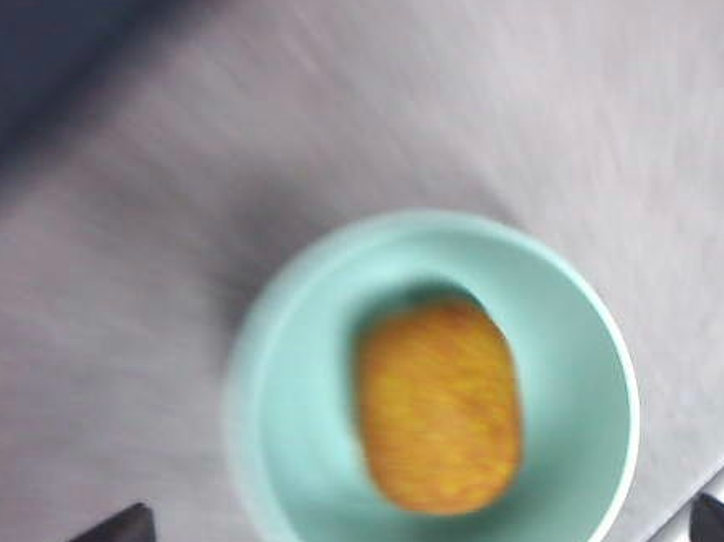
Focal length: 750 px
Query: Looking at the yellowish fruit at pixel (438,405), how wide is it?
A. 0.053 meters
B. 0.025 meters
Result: A
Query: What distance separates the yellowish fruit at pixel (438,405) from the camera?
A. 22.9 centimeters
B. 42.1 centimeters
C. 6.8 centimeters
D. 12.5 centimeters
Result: A
